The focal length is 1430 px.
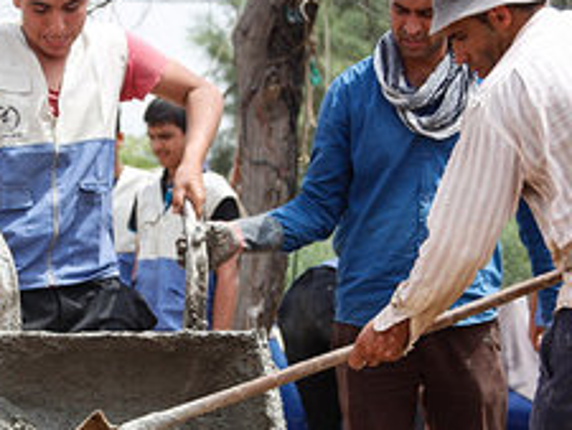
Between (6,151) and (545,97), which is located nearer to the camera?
(545,97)

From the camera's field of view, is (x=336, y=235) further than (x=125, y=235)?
No

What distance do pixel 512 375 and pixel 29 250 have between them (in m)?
2.76

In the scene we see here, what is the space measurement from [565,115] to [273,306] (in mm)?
4899

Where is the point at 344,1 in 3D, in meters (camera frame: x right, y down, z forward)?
(0.36, -1.36, 9.37)

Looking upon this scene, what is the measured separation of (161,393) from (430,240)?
102 cm

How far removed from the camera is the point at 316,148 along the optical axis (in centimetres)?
391

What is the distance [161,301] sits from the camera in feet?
18.5

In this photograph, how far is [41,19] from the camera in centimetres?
371

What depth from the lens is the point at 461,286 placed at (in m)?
3.03

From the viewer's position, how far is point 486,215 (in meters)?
2.97

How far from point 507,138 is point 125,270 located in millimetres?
3270

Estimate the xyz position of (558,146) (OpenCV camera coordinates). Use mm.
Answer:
(536, -134, 2948)

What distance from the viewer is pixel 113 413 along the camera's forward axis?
12.0ft

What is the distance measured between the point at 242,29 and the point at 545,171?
471 centimetres

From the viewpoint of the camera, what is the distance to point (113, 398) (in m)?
3.69

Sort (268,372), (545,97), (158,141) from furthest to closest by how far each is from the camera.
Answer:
1. (158,141)
2. (268,372)
3. (545,97)

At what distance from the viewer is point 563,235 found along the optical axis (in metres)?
3.01

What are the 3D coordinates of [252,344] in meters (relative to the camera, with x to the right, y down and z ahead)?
(-0.08, 0.33, 3.65)

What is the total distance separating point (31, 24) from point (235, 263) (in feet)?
7.17

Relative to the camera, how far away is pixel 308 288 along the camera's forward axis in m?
5.61

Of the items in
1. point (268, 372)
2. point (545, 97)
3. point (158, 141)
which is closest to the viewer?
point (545, 97)

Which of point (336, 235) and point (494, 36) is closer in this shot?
point (494, 36)
